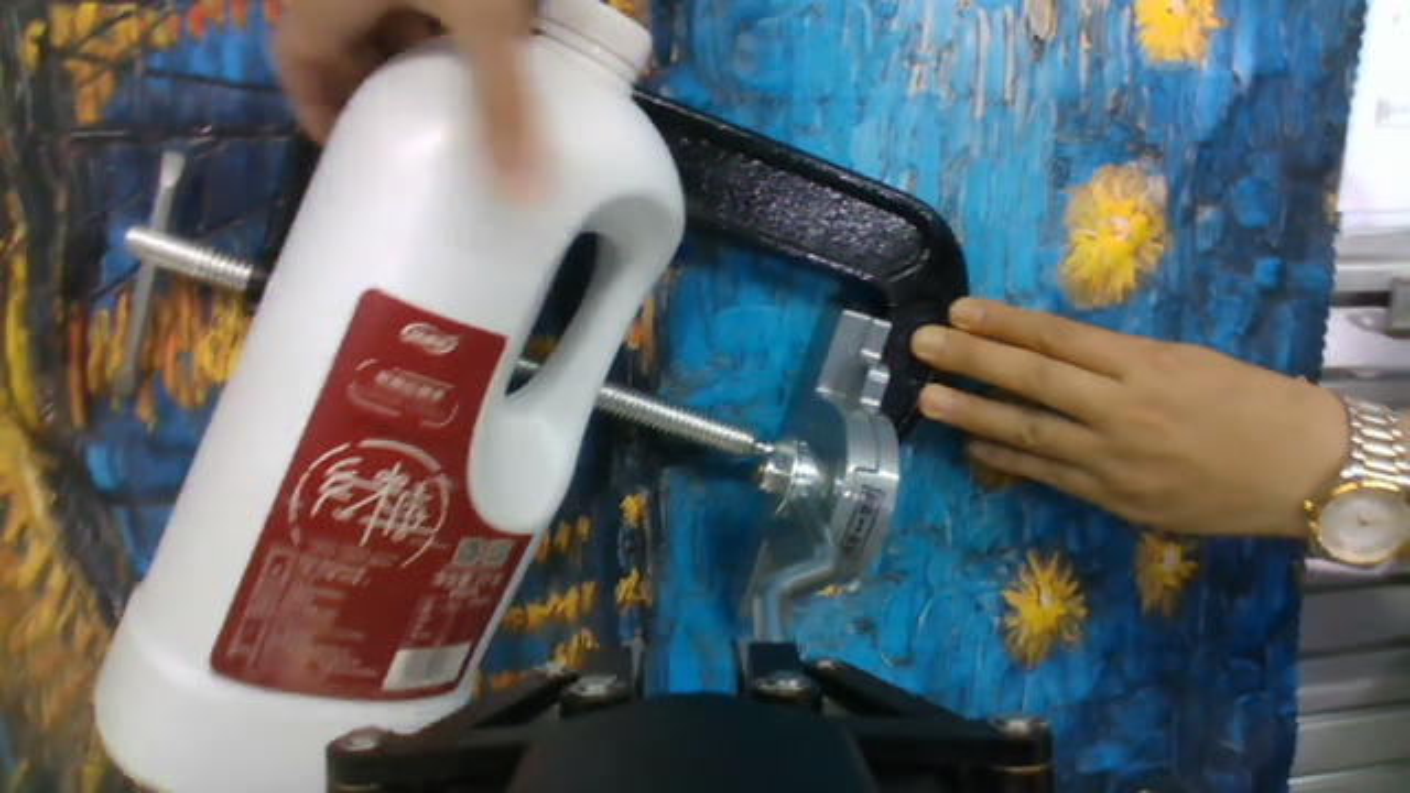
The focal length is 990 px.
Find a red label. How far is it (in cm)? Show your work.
Location: (362, 507)
Edges: (328, 695), (482, 330)
Size in the image = sqrt((482 - 328)^2 + (695 - 330)^2) = 396 px
Physical size ≈ 13.4 cm
Depth = focal length * physical size / size in the image = 990 * 13.4 / 396 = 33.5 cm
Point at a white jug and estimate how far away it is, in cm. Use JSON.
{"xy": [377, 419], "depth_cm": 30.7}
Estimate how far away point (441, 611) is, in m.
0.343
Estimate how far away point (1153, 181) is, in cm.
46.7
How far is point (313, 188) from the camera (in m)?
0.317
